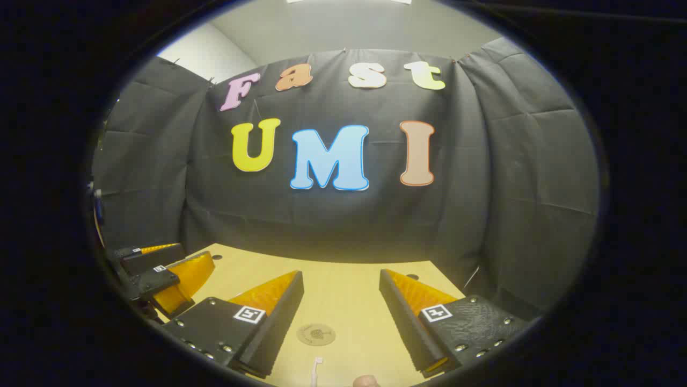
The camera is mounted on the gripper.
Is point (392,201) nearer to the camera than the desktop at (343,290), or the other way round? desktop at (343,290)
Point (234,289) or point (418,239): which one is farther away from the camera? point (418,239)
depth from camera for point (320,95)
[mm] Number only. 676
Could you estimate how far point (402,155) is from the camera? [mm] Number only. 636
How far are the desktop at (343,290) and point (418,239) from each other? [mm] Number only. 399
